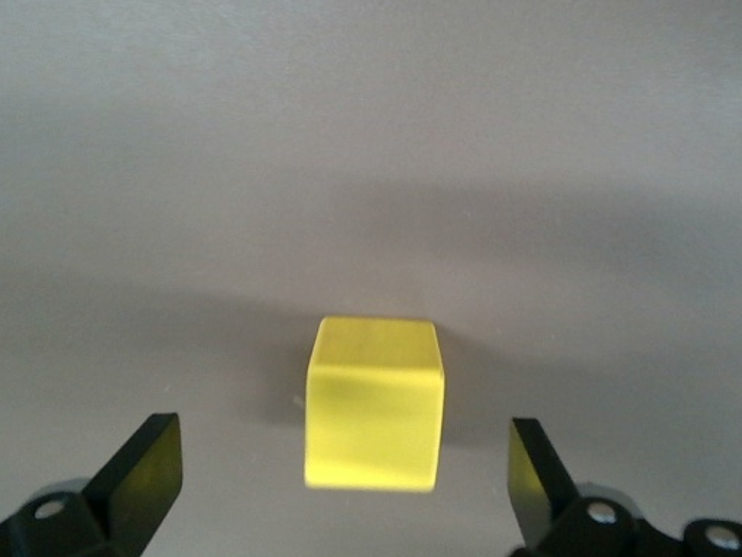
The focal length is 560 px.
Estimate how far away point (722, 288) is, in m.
0.236
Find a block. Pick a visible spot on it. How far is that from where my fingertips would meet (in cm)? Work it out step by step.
Where the fingertips would meet: at (350, 431), depth ≈ 16.4 cm
Block: at (372, 404), depth ≈ 19.6 cm
Forward = object depth − fingertip depth = 19.6 − 16.4 = 3.2 cm
Right of the fingertips ≈ 0.6 cm
Down from the fingertips ≈ 0.2 cm
Total distance = √(forward² + right² + down²) = √(3.2² + 0.6² + 0.2²) = 3.3 cm
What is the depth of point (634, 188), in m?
0.228
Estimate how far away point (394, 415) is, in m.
0.196
